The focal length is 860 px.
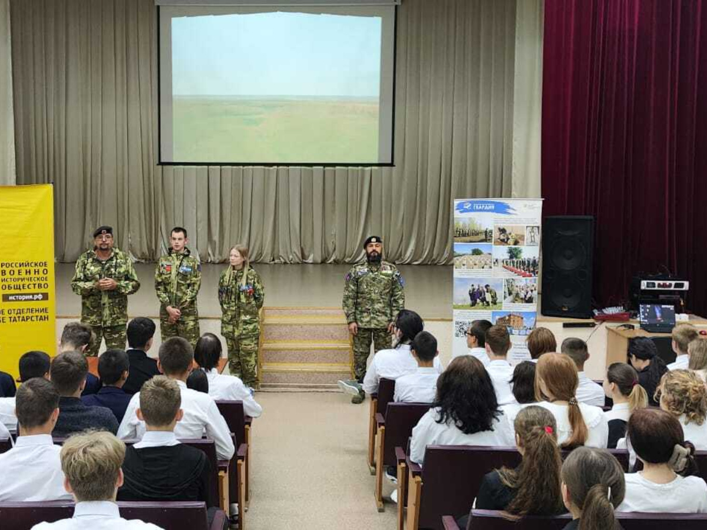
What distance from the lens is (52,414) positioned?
3136 millimetres

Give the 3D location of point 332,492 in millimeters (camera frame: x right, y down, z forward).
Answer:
(-126, 1369, 5143)

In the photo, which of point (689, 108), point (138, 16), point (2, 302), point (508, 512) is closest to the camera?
point (508, 512)

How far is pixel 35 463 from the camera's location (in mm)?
3074

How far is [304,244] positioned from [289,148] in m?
1.45

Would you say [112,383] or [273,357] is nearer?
[112,383]

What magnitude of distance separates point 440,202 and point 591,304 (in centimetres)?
459

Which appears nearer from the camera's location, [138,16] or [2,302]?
[2,302]

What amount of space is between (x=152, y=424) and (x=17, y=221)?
4458 mm

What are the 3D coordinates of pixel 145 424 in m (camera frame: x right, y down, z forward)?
(-0.81, 0.62, 3.32)

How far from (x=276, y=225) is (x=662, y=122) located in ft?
20.0

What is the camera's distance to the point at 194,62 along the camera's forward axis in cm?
1223

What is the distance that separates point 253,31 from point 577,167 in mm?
5696

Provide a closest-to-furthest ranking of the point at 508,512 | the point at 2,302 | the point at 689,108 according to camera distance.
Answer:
the point at 508,512 → the point at 2,302 → the point at 689,108

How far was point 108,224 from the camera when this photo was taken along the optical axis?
12482 mm

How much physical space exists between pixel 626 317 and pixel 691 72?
248 centimetres

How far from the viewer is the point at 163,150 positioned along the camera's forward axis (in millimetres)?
12325

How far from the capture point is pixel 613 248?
8.63 meters

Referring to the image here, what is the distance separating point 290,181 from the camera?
12.6 metres

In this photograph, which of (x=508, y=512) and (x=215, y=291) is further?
(x=215, y=291)

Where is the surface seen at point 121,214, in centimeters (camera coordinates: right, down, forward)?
(-345, -76, 1257)

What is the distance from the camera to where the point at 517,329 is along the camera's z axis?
7351 mm

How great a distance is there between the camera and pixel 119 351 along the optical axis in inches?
164
